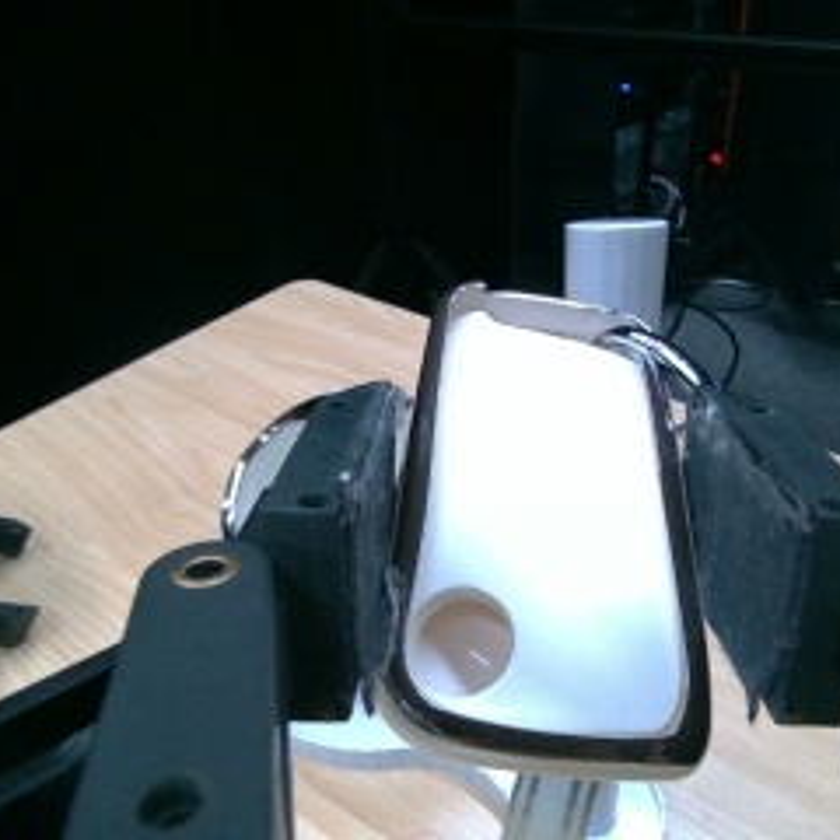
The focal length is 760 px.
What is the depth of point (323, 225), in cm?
145.9
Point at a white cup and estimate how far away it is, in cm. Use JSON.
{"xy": [617, 246], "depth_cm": 14.7}
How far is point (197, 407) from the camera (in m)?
0.597
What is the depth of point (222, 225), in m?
1.256
